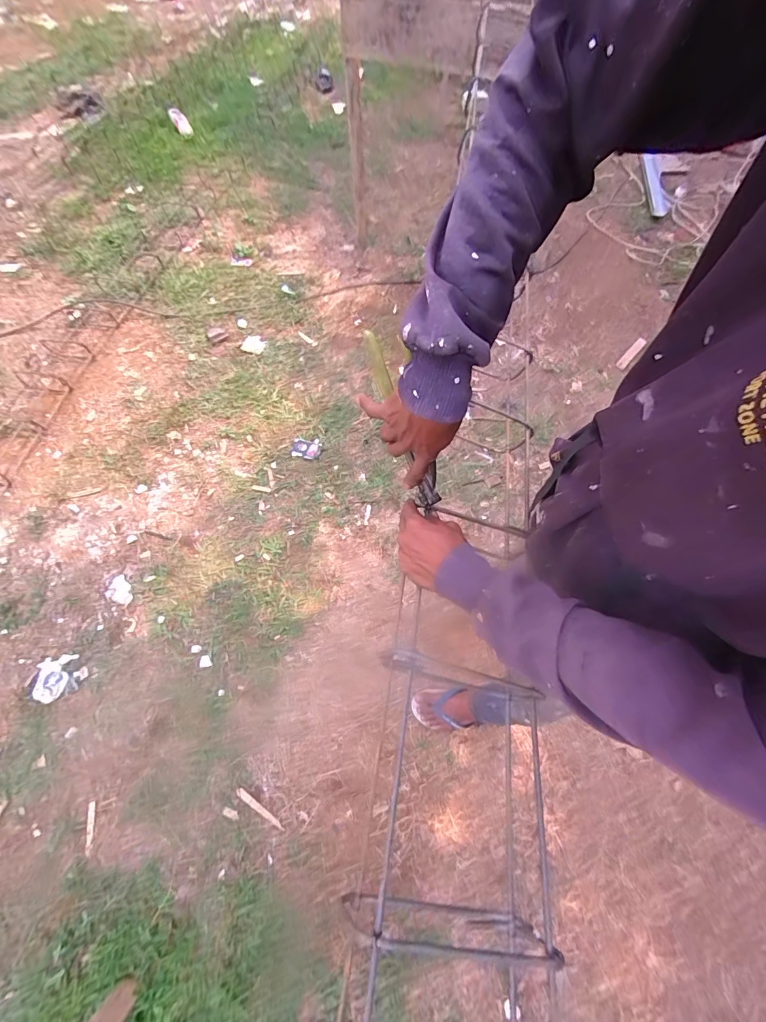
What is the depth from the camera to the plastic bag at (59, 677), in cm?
112.3
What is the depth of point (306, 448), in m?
1.539
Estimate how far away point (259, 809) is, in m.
0.991
